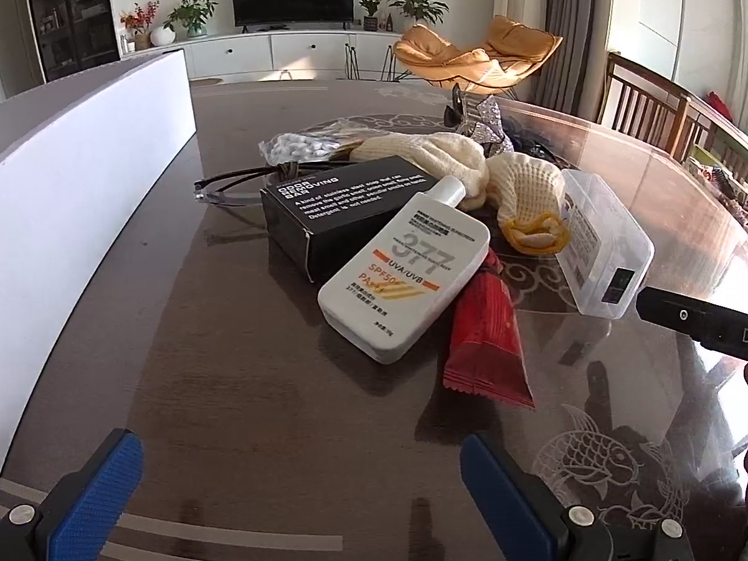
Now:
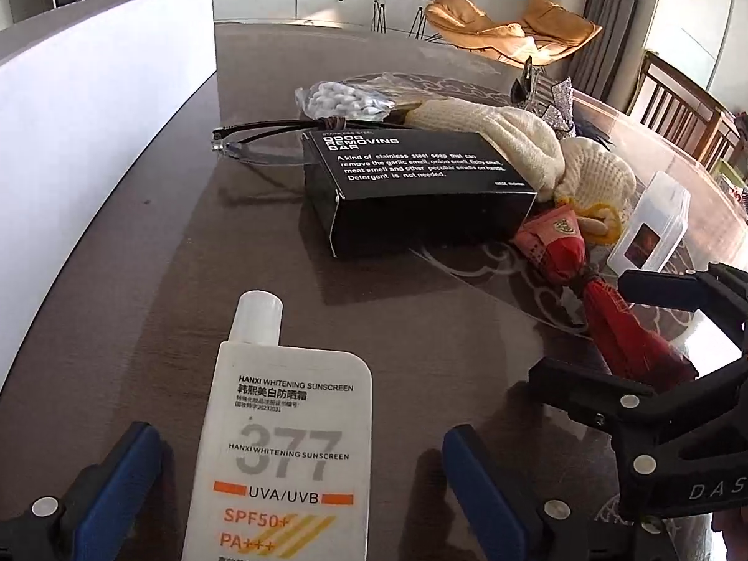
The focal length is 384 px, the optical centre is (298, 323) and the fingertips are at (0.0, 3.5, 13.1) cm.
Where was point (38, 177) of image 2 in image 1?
[49, 236]
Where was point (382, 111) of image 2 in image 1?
[328, 152]
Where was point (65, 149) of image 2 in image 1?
[70, 215]
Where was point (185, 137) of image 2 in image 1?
[175, 189]
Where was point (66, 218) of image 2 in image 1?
[77, 259]
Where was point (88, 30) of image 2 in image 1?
[82, 110]
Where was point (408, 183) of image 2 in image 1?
[355, 210]
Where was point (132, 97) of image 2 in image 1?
[125, 160]
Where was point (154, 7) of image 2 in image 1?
[135, 85]
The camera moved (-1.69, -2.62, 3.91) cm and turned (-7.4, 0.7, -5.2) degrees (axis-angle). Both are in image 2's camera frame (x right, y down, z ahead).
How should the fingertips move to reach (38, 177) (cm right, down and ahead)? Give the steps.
Match in image 1: (49, 236)
Lens distortion: too large to triangulate
Estimated depth: about 12.2 cm
Right of the camera: about -10.6 cm
Down from the camera: about -5.9 cm
Offset = (right, down, depth) - fingertips = (-10.6, -5.9, 12.2) - (0.0, 3.5, 13.1) = (-10.6, -9.4, -0.9) cm
Is that point where the fingertips would close? no
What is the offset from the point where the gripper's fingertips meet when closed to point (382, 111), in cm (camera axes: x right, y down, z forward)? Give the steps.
Match in image 1: (328, 152)
Lens distortion: too large to triangulate
Estimated depth: about 19.6 cm
Right of the camera: about 4.9 cm
Down from the camera: about -12.3 cm
Offset = (right, down, depth) - fingertips = (4.9, -12.3, 19.6) - (0.0, 3.5, 13.1) = (4.9, -15.8, 6.5) cm
Is that point where the fingertips would close? no
